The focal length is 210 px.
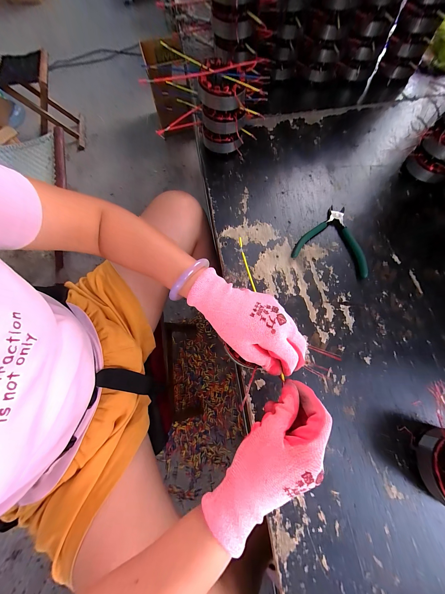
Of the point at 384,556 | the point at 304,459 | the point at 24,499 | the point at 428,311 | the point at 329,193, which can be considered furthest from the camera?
the point at 329,193

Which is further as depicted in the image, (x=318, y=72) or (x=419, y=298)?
(x=318, y=72)

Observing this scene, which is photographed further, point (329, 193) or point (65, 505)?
point (329, 193)

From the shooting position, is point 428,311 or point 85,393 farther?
point 428,311

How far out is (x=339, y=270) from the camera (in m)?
0.38

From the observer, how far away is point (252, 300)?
0.805 ft

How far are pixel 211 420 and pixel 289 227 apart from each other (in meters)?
0.73

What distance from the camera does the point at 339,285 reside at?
14.34 inches

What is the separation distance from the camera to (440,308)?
0.35 m

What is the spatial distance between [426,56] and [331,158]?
370 millimetres

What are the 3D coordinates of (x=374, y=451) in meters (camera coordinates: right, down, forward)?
(0.207, 0.210, 0.284)

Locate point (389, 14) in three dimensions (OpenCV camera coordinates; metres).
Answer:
(0.340, -0.575, 0.427)

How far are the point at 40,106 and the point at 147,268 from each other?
5.378 feet

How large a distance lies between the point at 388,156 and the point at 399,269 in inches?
10.88

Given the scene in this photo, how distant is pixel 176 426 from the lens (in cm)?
78.1

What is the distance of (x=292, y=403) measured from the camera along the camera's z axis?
0.22 m

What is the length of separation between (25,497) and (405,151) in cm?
88.4

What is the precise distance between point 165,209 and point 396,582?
620 mm

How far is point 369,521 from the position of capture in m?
0.26

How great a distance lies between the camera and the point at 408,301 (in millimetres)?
356

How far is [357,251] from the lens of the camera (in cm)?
38.6

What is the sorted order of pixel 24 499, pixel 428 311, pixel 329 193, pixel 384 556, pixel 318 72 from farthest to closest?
1. pixel 318 72
2. pixel 329 193
3. pixel 428 311
4. pixel 24 499
5. pixel 384 556

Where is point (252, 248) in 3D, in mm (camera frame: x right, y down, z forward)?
(56, -91, 388)
